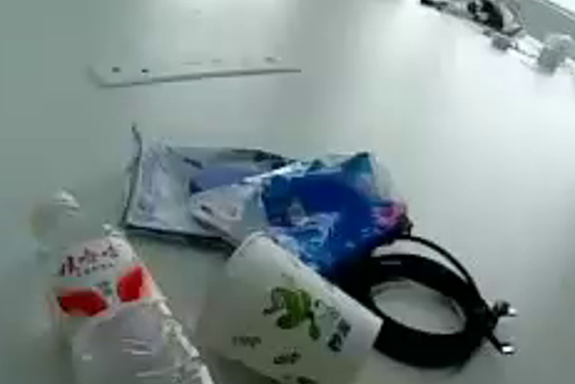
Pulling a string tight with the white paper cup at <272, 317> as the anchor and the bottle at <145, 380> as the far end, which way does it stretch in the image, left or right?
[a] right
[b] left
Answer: b
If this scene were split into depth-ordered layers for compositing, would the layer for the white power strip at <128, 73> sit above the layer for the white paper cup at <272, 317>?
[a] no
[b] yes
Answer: a
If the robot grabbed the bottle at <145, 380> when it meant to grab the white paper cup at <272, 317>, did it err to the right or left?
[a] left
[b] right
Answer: a
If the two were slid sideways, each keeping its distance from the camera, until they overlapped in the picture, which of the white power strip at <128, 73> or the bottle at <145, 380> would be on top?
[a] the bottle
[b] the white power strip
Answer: a
